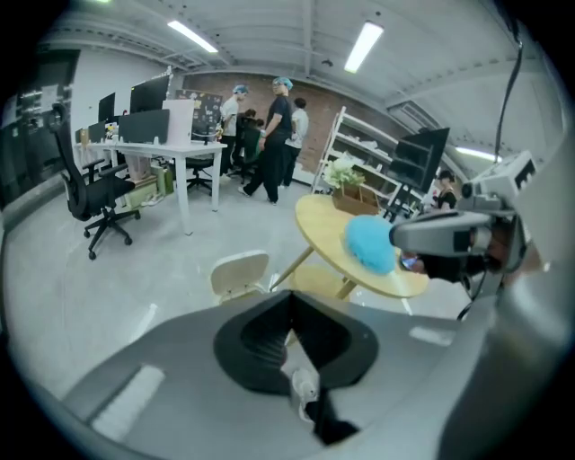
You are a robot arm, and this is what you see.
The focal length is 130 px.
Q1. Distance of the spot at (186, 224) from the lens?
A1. 1.02m

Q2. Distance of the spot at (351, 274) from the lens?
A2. 0.28m

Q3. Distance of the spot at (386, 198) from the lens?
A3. 3.02m

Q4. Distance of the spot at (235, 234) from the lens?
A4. 1.30m

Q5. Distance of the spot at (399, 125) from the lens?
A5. 2.57m

